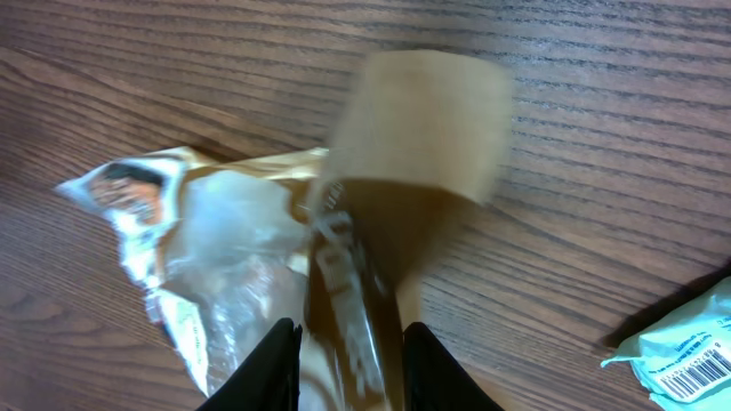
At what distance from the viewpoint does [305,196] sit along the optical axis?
172mm

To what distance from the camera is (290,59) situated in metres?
0.169

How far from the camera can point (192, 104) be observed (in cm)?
18.6

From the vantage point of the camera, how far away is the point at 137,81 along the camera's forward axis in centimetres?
18.9

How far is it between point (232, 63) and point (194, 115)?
0.113 feet

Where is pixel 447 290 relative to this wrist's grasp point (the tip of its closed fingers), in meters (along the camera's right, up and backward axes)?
(0.042, -0.008, -0.089)

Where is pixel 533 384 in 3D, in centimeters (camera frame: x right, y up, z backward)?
(8.8, -9.2, -18.8)

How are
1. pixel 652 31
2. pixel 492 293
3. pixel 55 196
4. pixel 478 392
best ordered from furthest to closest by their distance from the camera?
pixel 55 196
pixel 492 293
pixel 652 31
pixel 478 392

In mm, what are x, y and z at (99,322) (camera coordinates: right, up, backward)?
(-177, -81, -248)

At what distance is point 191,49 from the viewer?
0.178m

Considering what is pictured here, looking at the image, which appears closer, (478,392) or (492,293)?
(478,392)

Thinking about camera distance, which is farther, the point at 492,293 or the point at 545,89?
the point at 492,293

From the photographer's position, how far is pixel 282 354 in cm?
7.5

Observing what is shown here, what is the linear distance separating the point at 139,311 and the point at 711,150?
30.7 centimetres

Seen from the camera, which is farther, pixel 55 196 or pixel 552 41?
pixel 55 196

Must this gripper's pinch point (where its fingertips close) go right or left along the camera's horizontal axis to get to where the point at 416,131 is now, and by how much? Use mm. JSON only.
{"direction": "right", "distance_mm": 24}

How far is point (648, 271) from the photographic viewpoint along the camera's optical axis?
15.9 cm

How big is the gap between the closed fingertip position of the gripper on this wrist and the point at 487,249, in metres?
0.099

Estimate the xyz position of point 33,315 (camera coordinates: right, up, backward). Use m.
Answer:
(-0.234, -0.080, -0.262)

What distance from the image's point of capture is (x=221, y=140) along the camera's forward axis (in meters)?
0.188

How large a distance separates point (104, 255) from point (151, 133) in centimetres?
9.1

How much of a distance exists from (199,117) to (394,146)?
101 mm

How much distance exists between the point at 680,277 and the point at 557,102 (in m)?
0.093

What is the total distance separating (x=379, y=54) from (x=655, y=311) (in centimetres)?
16.7

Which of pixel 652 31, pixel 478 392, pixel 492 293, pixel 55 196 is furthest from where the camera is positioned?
pixel 55 196

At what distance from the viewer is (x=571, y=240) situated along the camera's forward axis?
163mm

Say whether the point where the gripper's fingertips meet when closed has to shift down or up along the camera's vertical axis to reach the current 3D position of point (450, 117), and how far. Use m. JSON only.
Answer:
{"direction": "up", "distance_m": 0.072}
